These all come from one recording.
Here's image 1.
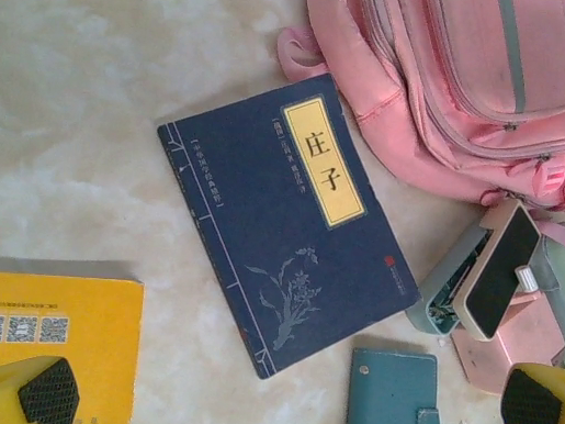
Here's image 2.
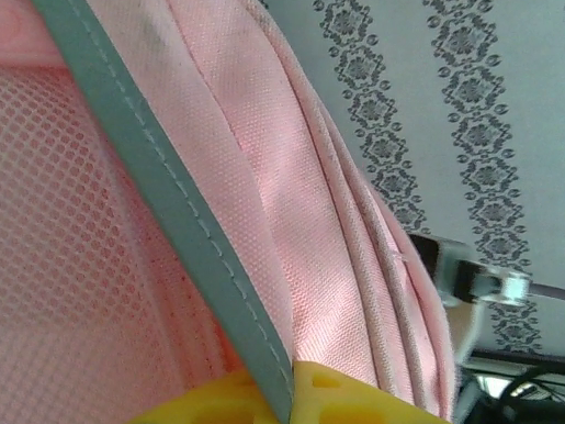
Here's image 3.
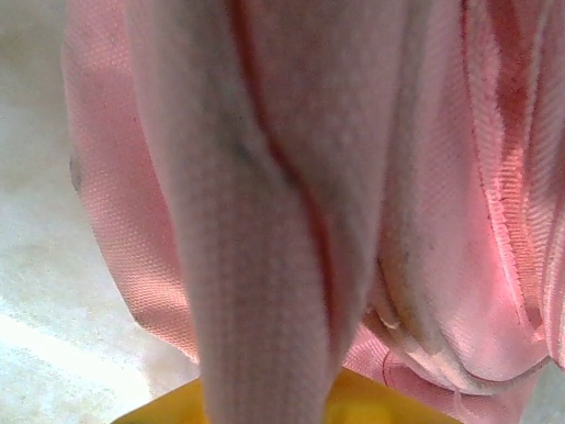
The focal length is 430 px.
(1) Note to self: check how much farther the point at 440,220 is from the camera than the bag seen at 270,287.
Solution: 40 mm
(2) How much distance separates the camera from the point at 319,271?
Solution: 67 mm
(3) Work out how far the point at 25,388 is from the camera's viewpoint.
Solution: 146 mm
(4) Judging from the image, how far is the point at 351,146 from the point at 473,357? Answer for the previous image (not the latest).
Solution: 421 mm
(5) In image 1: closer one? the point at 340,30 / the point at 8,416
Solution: The point at 8,416
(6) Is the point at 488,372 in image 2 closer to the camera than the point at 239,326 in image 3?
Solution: No
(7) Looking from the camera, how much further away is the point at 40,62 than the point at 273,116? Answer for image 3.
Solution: 56 mm
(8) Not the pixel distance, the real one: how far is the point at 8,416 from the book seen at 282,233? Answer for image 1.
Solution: 238 mm
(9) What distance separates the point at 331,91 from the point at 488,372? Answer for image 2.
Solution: 519 mm
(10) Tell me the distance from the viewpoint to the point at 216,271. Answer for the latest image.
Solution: 63 mm
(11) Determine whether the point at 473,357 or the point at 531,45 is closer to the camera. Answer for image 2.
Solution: The point at 531,45
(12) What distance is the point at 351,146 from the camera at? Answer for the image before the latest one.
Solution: 647 mm
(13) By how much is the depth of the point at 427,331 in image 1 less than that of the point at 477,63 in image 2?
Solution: 145 mm
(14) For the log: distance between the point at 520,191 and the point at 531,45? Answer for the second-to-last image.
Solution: 186 mm
